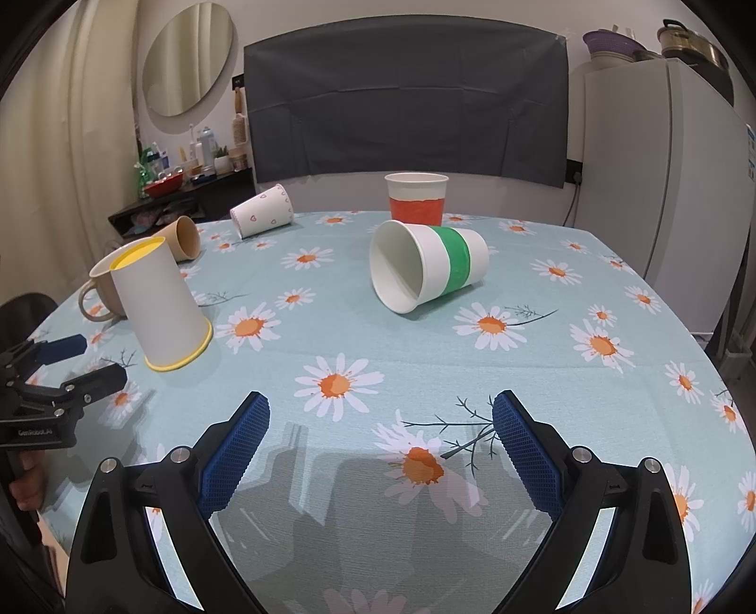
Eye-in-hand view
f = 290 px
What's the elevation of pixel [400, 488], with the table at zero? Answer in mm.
Its height is 0 mm.

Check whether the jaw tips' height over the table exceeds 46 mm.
No

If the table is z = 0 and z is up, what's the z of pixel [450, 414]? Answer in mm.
It's 0 mm up.

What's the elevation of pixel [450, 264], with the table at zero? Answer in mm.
It's 44 mm up.

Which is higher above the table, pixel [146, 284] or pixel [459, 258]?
Pixel [146, 284] is higher.

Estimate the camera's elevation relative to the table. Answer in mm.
The camera is at 140 mm.

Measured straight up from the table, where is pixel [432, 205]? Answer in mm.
It's 63 mm up.

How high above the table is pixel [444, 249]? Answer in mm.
Its height is 55 mm.

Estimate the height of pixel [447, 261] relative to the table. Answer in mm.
It's 47 mm up.

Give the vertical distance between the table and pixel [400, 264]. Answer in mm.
Its height is 22 mm.

